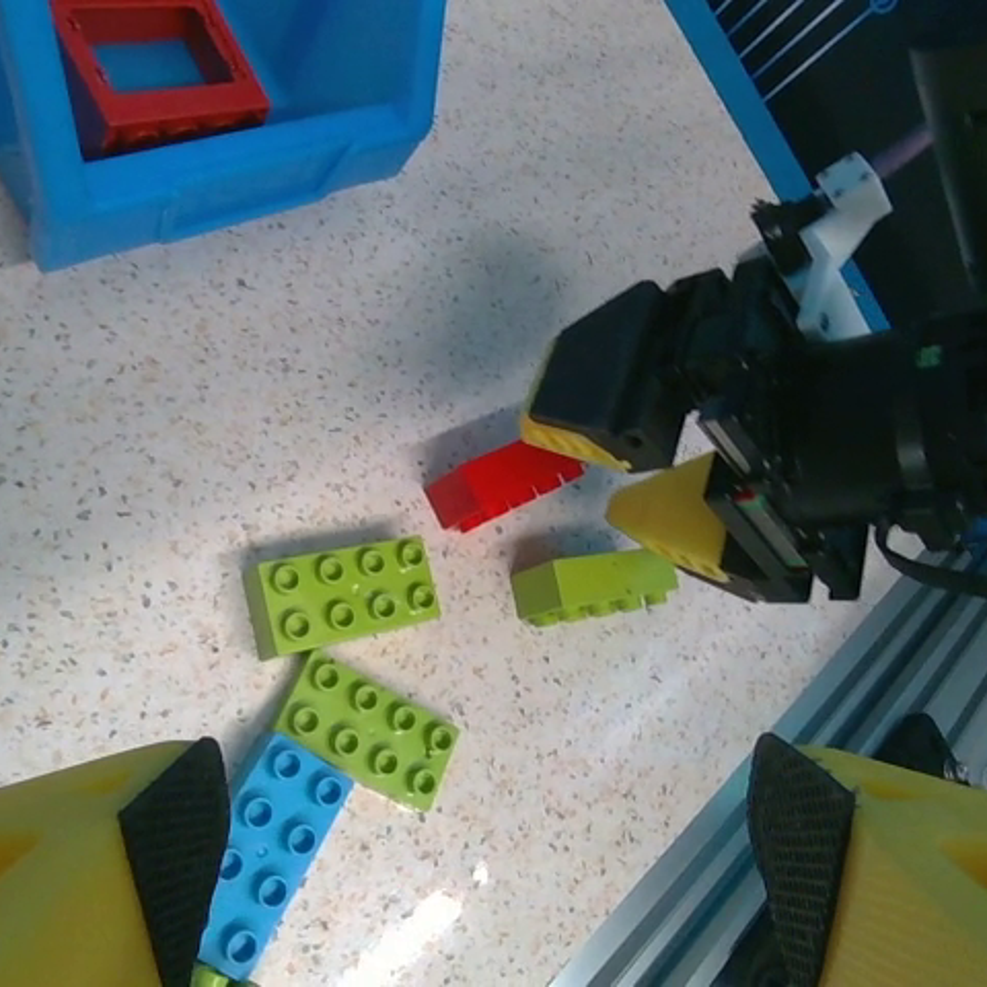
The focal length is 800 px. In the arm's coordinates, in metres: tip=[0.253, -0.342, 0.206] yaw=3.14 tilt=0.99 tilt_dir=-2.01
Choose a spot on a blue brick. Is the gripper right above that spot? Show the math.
Blue brick: at (288, 796)
Where the gripper would land: (158, 800)
Offset right in the image ≈ 0.034 m
Offset up in the image ≈ 0.002 m
Image right, in the arm's axes = (cos(yaw), sin(yaw)) = (cos(3.14), sin(3.14)) = (-1.000, 0.002)
Image up, in the arm's axes = (-sin(yaw), cos(yaw)) = (-0.002, -1.000)
Move = offset right × image right + offset up × image up = 0.034 × (-1.000, 0.002) + 0.002 × (-0.002, -1.000) = (-0.034, -0.002) m
Goal = tip + move = (0.253, -0.342) + (-0.034, -0.002) = (0.219, -0.344) m
Length of the move = √((-0.034)² + (-0.002)²) = 0.034 m
Lined up (within 0.02 m)? 0.034 ≥ 0.02, so no
